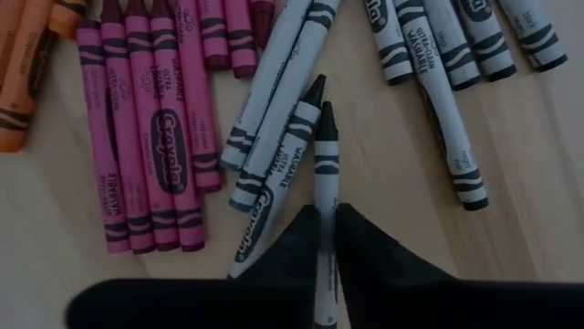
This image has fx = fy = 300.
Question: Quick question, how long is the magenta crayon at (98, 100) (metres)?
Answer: 0.080 meters

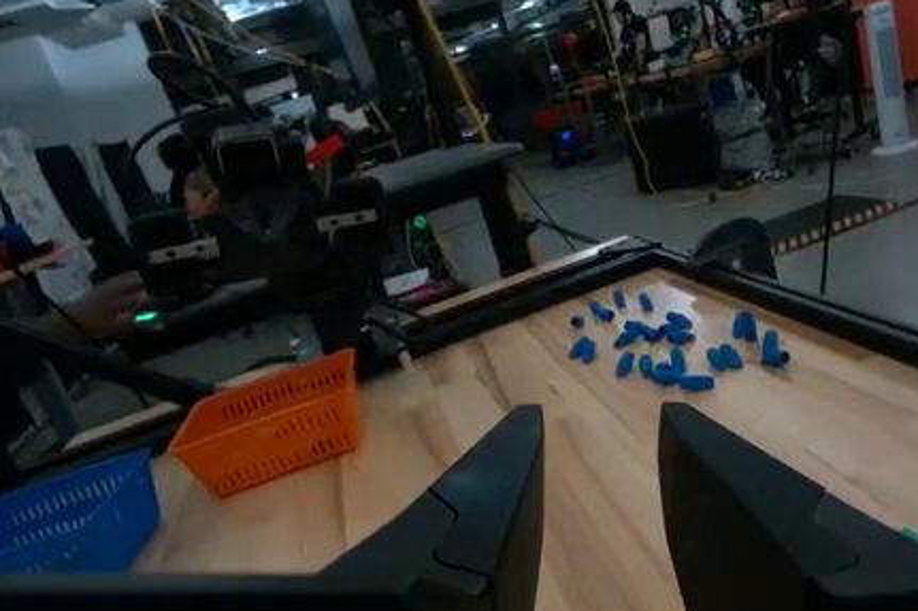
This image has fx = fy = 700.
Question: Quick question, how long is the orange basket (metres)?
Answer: 0.143 meters

